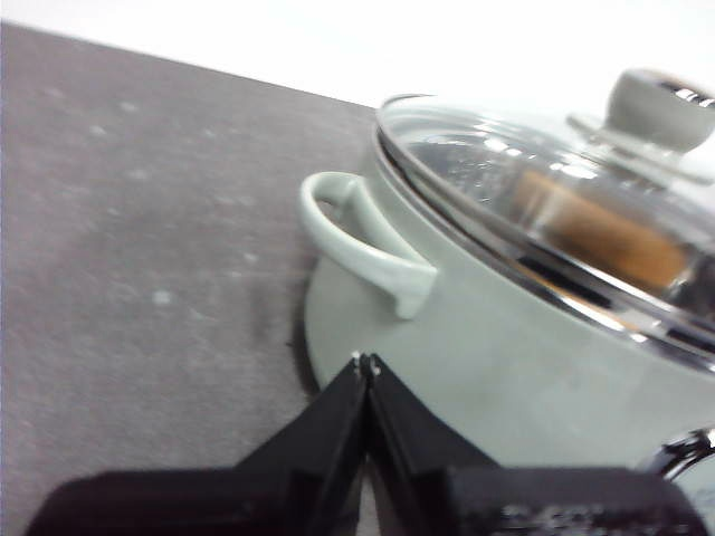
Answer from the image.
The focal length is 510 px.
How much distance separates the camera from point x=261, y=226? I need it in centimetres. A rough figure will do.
~41 cm
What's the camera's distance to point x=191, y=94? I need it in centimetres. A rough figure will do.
~60 cm
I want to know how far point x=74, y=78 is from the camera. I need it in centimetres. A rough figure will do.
~53 cm
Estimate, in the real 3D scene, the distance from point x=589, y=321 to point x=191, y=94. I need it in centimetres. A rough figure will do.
~56 cm
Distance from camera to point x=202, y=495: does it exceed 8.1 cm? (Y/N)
N
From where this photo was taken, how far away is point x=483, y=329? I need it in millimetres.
~177 mm
